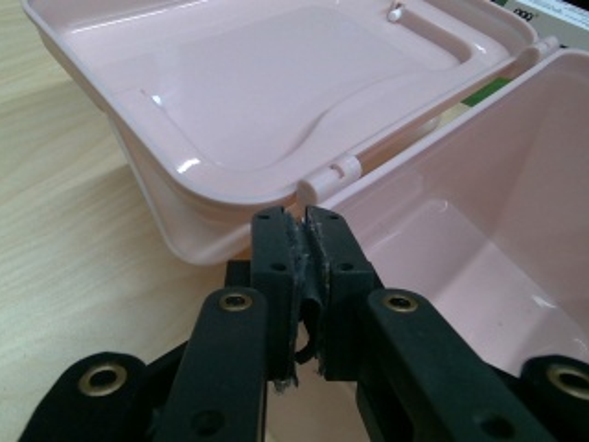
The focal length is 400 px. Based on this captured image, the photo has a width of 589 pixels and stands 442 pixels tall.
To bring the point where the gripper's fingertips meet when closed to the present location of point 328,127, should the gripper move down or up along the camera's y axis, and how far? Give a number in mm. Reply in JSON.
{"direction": "up", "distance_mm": 47}

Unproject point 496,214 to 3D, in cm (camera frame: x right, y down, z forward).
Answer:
(13.8, -0.4, 28.7)

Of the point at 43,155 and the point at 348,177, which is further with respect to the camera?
the point at 43,155

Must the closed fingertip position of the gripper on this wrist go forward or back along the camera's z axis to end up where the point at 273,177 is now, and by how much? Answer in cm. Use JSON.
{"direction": "forward", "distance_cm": 2.1}

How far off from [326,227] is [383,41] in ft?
0.59

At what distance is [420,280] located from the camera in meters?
0.27

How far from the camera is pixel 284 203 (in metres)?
0.12

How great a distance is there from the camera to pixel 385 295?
7.7cm

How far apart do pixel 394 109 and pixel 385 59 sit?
59 mm

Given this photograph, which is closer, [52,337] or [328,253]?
[328,253]

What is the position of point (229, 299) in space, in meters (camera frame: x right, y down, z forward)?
(-0.013, 0.015, 0.075)

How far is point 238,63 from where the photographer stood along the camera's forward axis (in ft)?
0.67

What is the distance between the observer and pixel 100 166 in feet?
0.80

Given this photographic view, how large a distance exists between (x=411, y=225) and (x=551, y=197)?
0.273ft

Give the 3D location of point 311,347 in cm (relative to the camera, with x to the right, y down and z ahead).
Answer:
(0.4, 2.7, 8.6)

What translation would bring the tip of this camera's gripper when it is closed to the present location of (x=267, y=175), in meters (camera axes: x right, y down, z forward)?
(-0.009, -0.023, 0.022)

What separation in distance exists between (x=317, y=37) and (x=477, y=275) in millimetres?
188

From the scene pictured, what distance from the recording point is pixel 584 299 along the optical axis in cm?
27.0

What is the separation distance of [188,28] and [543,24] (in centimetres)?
27.0

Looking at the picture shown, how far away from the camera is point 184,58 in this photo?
0.644 ft

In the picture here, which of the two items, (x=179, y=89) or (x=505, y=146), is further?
(x=505, y=146)

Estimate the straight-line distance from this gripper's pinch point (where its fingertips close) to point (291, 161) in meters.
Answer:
0.05

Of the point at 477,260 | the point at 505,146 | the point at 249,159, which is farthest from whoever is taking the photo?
the point at 477,260

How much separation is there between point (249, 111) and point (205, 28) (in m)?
0.07

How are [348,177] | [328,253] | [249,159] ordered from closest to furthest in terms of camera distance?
[328,253] → [348,177] → [249,159]

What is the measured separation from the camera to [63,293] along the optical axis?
201 millimetres

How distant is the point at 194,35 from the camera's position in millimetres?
208
